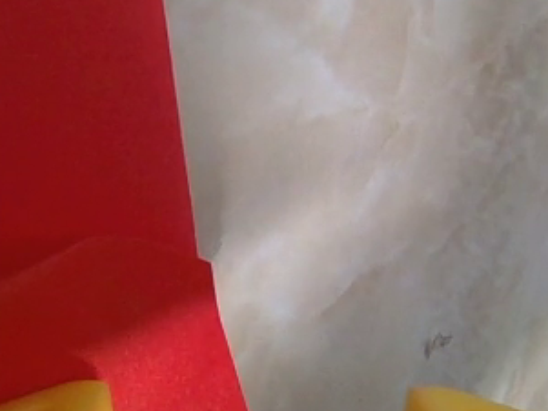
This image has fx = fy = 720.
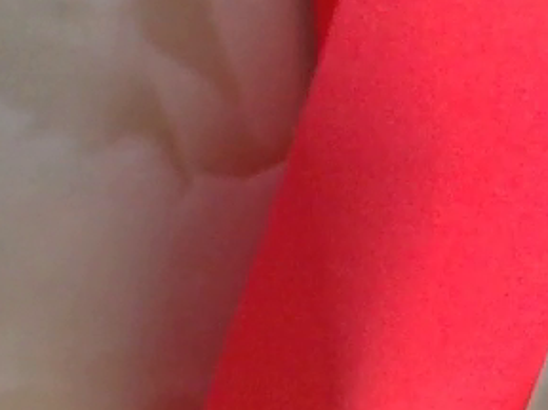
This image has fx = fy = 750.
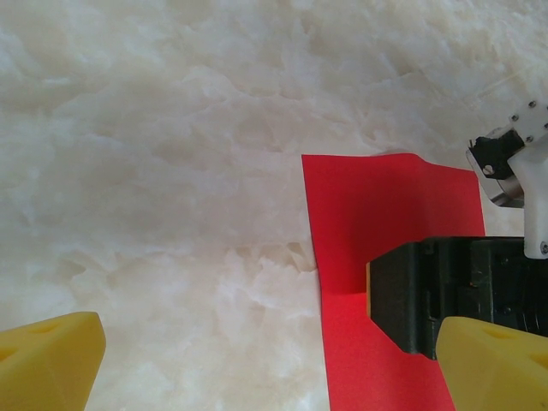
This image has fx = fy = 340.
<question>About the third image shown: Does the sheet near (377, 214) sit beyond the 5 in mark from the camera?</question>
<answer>Yes</answer>
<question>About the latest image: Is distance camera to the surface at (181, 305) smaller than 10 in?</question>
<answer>Yes</answer>
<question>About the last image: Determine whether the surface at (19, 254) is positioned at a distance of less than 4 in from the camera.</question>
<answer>No</answer>
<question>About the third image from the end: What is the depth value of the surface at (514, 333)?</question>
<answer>9.1 in</answer>
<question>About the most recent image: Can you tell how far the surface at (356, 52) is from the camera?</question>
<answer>11.3 in</answer>
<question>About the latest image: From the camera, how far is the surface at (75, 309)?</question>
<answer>6.9 in</answer>
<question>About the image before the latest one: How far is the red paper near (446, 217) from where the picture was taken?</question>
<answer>4.0 in</answer>
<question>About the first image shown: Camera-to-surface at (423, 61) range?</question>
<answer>5.5 in</answer>
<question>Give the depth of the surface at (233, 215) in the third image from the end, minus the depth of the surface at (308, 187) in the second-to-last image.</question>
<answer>0.9 in</answer>
